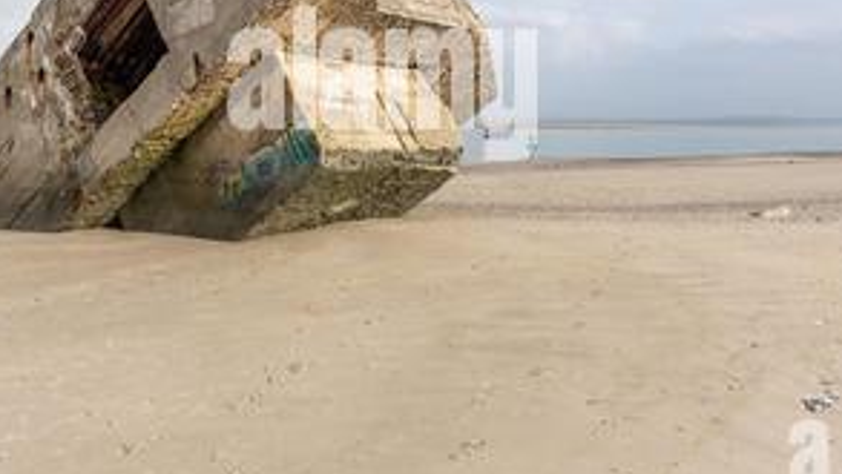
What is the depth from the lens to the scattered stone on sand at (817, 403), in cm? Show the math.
Opposite edges: (802, 407), (837, 398)
Actual size across the line of sight ≈ 11.5 cm
Size in pixels = sqrt((837 - 802)^2 + (407 - 398)^2) = 36 px
Focal length ≈ 910 px
Depth = focal length * actual size / size in pixels = 910 * 11.5 / 36 = 290.7 cm
